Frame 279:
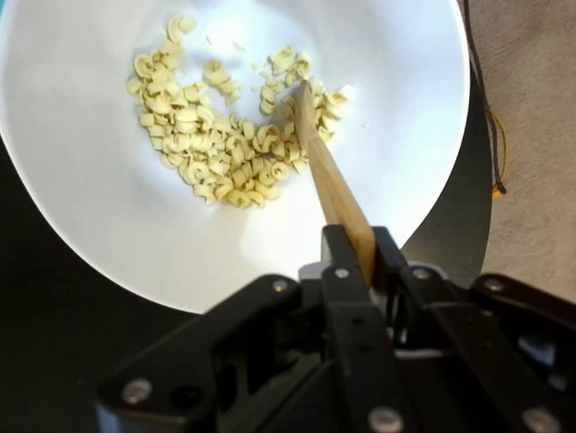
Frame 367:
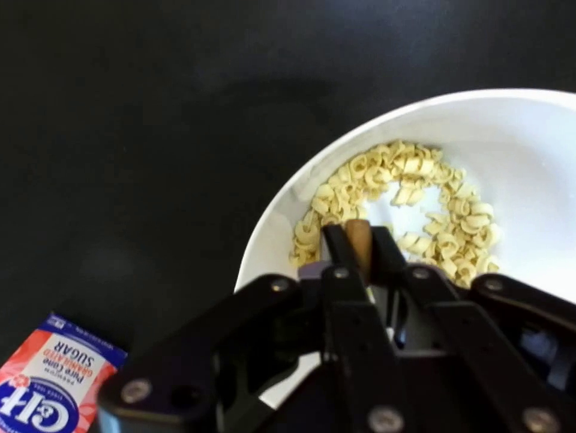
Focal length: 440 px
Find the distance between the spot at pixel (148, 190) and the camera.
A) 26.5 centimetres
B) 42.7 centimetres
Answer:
B) 42.7 centimetres
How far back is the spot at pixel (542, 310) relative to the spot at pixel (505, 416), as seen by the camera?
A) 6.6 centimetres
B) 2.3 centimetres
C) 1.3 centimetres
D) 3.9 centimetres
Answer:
D) 3.9 centimetres
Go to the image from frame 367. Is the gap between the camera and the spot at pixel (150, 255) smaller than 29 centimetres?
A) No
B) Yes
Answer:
A) No
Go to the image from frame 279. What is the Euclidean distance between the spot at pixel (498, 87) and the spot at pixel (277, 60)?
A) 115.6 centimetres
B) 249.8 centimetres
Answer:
A) 115.6 centimetres
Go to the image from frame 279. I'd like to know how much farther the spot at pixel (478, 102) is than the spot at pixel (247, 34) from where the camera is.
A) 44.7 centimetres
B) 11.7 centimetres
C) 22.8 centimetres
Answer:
B) 11.7 centimetres
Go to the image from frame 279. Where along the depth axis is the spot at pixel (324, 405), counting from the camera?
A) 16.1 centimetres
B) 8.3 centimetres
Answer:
B) 8.3 centimetres
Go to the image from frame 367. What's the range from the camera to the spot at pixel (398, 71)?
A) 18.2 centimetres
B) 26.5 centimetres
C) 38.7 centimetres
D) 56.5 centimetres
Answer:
C) 38.7 centimetres
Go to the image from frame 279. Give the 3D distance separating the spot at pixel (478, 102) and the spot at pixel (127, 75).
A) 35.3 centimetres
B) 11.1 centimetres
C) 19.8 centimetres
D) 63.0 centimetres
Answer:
A) 35.3 centimetres
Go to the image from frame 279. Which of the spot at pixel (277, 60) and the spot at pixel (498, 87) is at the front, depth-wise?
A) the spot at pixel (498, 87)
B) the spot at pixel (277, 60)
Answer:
B) the spot at pixel (277, 60)
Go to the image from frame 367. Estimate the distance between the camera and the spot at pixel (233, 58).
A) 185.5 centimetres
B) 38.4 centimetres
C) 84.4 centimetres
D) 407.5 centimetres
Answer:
B) 38.4 centimetres
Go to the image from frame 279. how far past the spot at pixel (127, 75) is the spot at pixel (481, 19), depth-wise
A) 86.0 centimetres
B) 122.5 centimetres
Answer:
A) 86.0 centimetres
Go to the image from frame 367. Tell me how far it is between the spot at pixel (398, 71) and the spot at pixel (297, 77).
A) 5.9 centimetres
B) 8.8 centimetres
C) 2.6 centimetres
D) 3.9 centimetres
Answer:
B) 8.8 centimetres
